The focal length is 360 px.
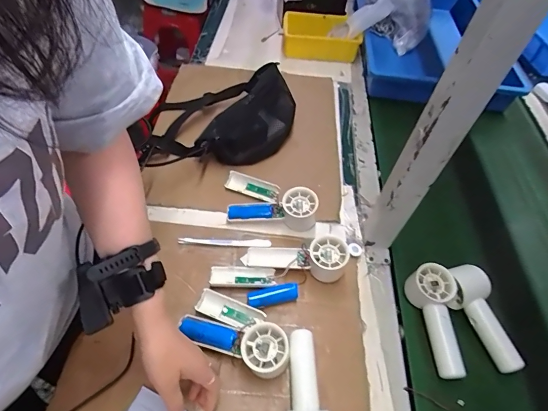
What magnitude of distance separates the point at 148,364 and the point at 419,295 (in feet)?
1.256

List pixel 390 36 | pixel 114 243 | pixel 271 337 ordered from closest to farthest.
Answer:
pixel 114 243 < pixel 271 337 < pixel 390 36

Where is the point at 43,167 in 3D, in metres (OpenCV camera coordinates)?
(-0.140, -0.023, 0.214)

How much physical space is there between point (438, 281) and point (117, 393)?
0.461 meters

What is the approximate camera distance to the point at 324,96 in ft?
2.776

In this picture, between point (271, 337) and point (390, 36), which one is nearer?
point (271, 337)

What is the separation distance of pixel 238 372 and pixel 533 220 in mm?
654

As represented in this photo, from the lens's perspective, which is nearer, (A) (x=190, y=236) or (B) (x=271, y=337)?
(B) (x=271, y=337)

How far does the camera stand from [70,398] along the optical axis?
1.435 ft

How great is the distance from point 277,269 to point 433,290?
0.756 feet

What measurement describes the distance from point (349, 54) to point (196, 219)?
60.3 centimetres

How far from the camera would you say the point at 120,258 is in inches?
13.88

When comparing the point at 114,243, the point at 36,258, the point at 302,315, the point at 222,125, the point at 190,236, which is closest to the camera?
the point at 36,258

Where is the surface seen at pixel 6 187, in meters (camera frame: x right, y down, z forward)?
(-0.145, -0.010, 0.192)

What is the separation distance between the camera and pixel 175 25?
5.532 feet

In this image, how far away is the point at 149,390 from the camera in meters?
0.442

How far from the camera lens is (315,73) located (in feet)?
2.969

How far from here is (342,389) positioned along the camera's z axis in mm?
462

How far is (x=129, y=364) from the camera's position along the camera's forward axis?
18.12 inches

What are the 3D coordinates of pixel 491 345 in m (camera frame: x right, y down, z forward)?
(0.305, 0.196, 0.510)

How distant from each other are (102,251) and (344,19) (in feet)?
2.849

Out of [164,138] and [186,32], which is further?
[186,32]

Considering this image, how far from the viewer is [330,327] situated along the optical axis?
1.672 feet
